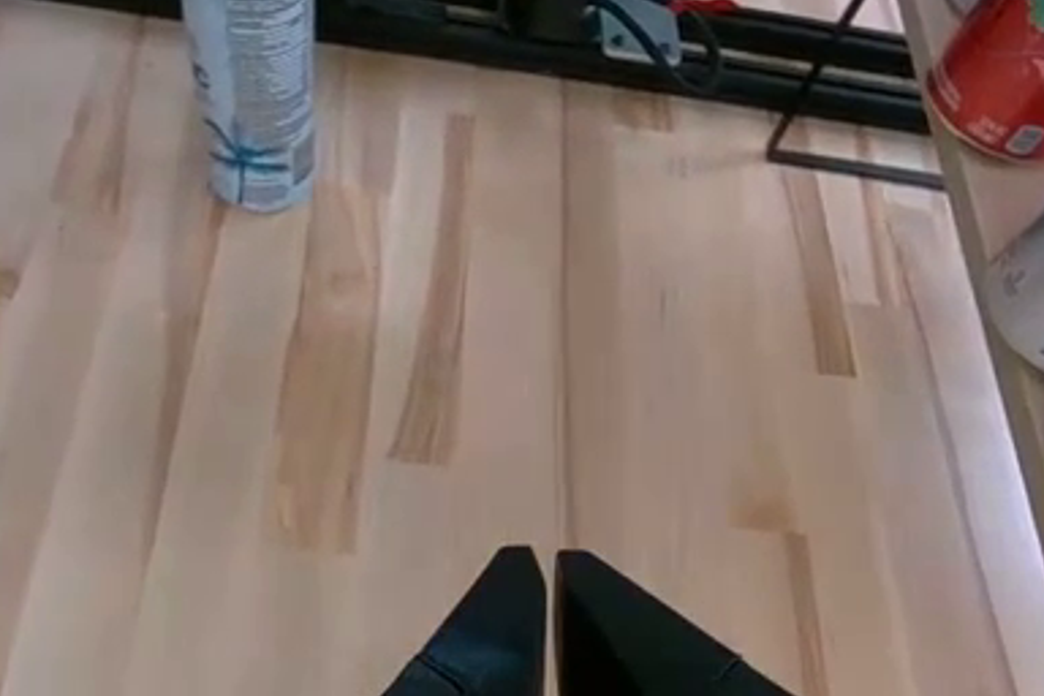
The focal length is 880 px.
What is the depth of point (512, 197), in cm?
50.7
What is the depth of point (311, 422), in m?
0.422
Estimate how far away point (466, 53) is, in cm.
54.4
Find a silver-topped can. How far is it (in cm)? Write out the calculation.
Location: (278, 55)
Endpoints: (199, 87), (311, 87)
Span in the image = 311 - 199 = 112 px
Actual span ≈ 5.0 cm
Depth = focal length × actual span / span in the image = 880 × 5.0 / 112 = 39.3 cm
